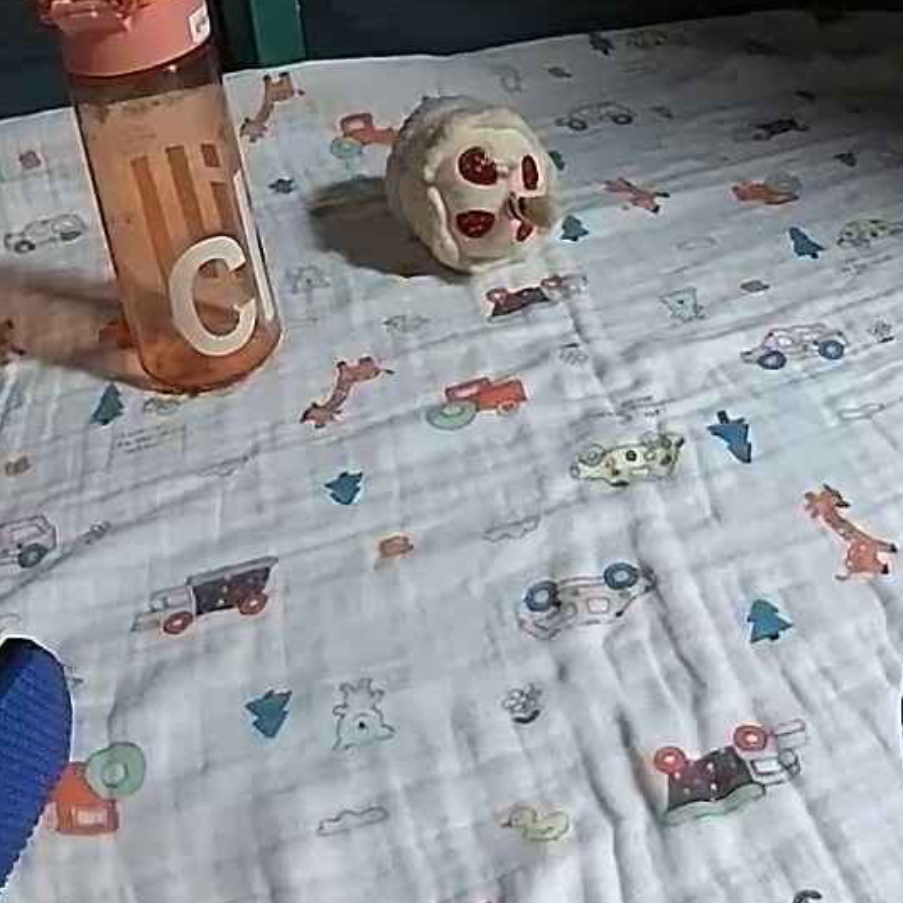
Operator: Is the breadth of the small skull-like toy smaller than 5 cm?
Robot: No.
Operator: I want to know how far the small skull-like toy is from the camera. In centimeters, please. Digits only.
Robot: 51
